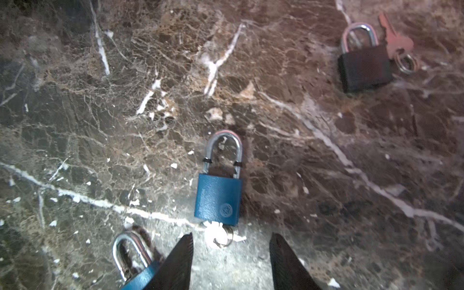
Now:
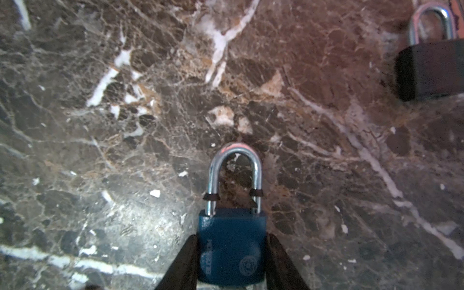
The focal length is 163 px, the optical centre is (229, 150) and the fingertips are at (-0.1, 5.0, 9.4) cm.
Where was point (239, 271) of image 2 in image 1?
[219, 212]
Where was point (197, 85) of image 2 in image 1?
[199, 96]
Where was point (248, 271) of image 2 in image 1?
[225, 213]
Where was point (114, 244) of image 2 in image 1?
[149, 198]
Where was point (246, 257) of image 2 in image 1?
[225, 204]
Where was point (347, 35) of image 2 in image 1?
[299, 52]
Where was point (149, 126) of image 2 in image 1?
[170, 123]
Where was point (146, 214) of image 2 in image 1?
[168, 179]
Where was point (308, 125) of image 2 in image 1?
[273, 116]
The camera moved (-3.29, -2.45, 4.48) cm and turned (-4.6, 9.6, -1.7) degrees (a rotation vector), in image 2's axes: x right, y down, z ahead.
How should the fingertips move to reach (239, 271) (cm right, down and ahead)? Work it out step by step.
Match in image 1: (219, 212)
Lens distortion: small
Without the rotation = (219, 212) rotated by (4.6, -9.6, 1.7) degrees = (190, 198)
Parallax in y = 198 - 271 = -73 px
Pixels from centre = 198 - 150 = 48 px
Depth = (focal length × move down - pixels from centre × move ahead) / parallax = (163 × (-2.45) - 48 × 4.48) / (-73) = (-399.35 - 215.04) / (-73) = -614.39 / (-73) = 8.4 cm
Right of the camera ≈ 0.5 cm
Down from the camera ≈ 5.9 cm
From the fingertips = (right, down, depth) - fingertips = (0.5, 5.9, 8.4) - (-0.1, 5.0, 9.4) = (0.6, 0.9, -1.0) cm
Between the fingers? yes
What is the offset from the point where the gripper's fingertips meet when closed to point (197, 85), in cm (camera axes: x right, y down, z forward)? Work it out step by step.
Match in image 1: (199, 96)
Lens distortion: small
Without the rotation = (199, 96) rotated by (4.6, -9.6, 1.7) degrees = (170, 77)
Parallax in x = 170 - 197 = -27 px
Pixels from centre = 170 - 229 = -59 px
Depth = (focal length × move right - pixels from centre × move ahead) / parallax = (163 × (-3.29) - (-59) × 4.48) / (-27) = (-536.27 - (-264.32)) / (-27) = -271.95 / (-27) = 10.1 cm
Right of the camera ≈ -2.0 cm
Down from the camera ≈ -3.7 cm
From the fingertips = (right, down, depth) - fingertips = (-2.0, -3.7, 10.1) - (-0.1, 5.0, 9.4) = (-1.9, -8.7, 0.7) cm
Between the fingers? no
